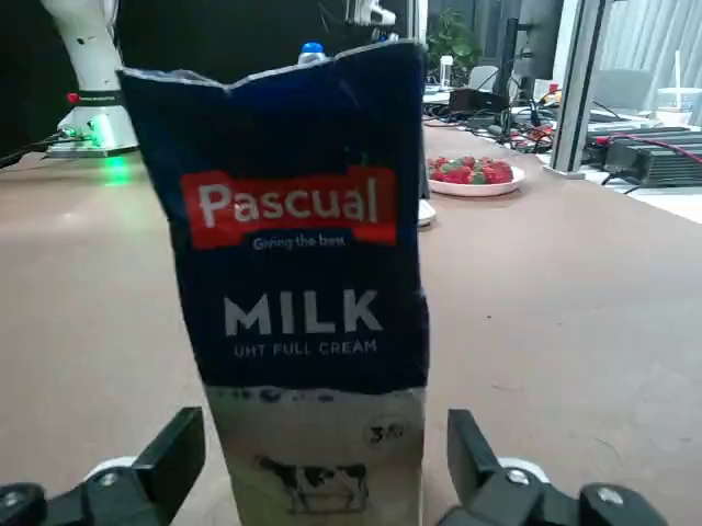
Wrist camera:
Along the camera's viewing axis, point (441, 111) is 151.1 cm out.
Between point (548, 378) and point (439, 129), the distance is 112.3 cm.
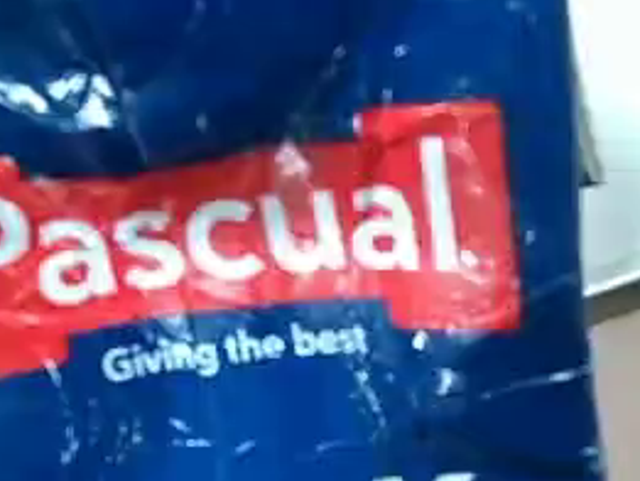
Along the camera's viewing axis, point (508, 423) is 8.0 cm out.
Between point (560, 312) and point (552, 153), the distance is 1.3 cm.
